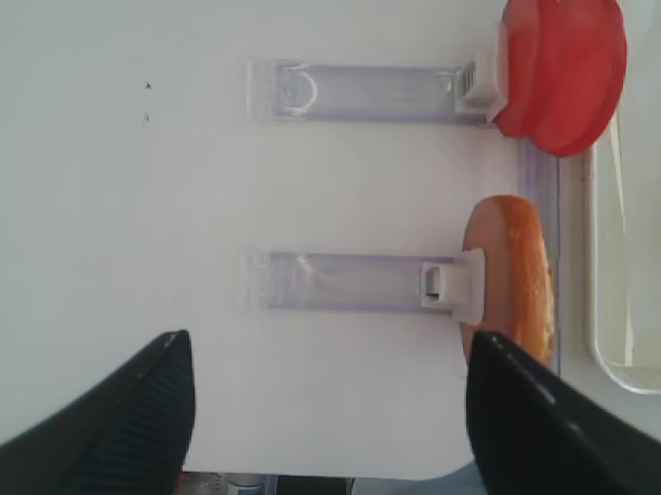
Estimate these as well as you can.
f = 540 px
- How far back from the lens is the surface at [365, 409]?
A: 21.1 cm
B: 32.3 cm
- B: 32.3 cm
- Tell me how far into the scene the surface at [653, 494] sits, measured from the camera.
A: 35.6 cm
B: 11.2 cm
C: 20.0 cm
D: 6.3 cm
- D: 6.3 cm
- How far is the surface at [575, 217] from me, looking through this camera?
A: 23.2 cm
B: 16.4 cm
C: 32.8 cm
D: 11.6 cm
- C: 32.8 cm
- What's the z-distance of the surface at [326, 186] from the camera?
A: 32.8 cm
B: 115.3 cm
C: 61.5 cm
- A: 32.8 cm
